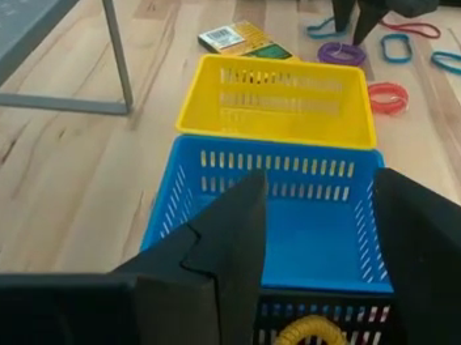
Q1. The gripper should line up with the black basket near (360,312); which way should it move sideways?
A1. Right.

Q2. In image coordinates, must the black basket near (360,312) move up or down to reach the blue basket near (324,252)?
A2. Up.

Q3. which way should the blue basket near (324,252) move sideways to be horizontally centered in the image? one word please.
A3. Left.

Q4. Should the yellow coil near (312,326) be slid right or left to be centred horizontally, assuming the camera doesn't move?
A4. Left.

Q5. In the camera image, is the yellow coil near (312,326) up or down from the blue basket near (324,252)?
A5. Down.

